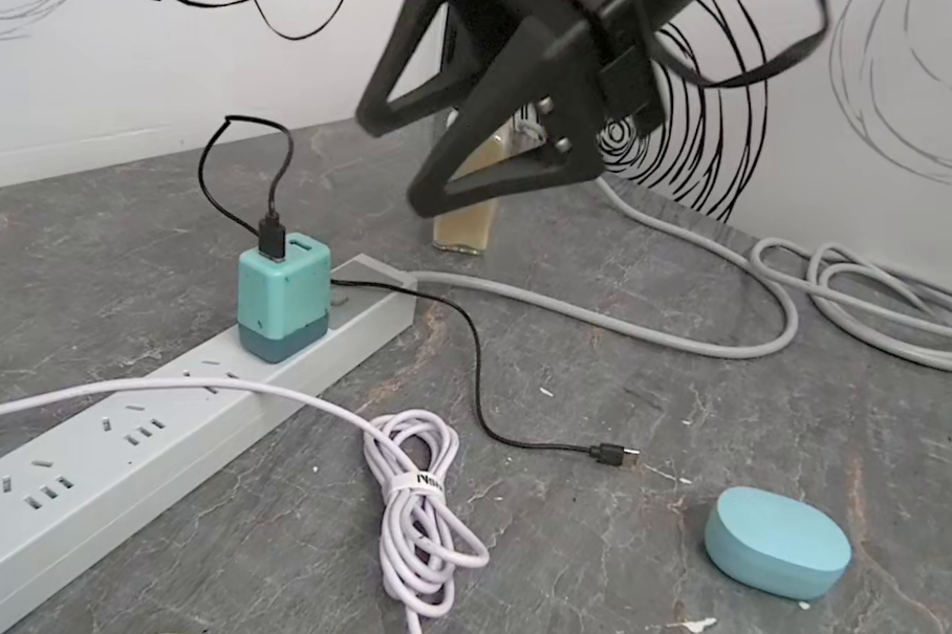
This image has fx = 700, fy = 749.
Dragging the teal charger plug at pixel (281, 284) to the left in the image: away from the centre or toward the centre?
Answer:
away from the centre
If the wrist turned the camera toward the teal charger plug, would it be turning right or left?
Answer:
left
